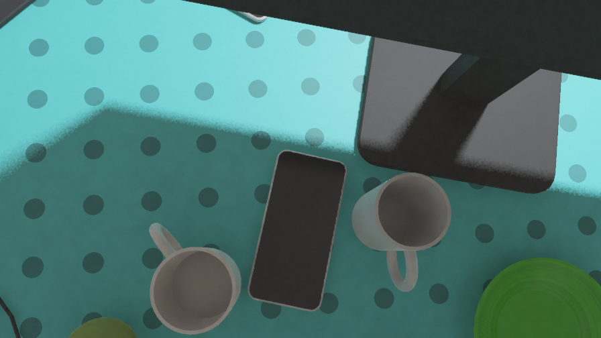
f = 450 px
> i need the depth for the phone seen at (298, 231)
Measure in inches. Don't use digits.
eighteen inches
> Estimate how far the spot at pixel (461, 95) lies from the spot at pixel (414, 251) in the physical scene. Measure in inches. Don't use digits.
eight inches
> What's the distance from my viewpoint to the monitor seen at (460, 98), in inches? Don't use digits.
twenty inches
